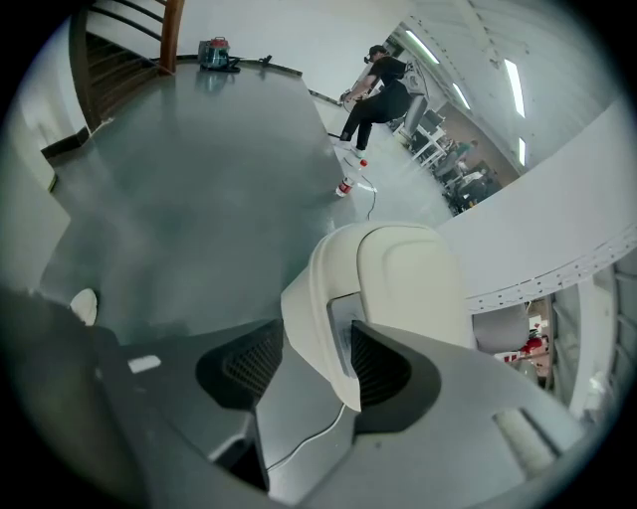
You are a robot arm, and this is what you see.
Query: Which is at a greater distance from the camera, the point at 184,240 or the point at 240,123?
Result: The point at 240,123, I'd say.
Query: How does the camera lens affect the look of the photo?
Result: The view is strongly curved like a fisheye, with dark corners.
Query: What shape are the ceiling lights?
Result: They are long, narrow strips.
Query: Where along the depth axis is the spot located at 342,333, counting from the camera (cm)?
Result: I'd estimate 12.0 cm.
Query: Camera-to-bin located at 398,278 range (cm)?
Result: 13.5 cm, roughly.
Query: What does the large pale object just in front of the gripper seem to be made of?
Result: It seems to be made of smooth plastic.
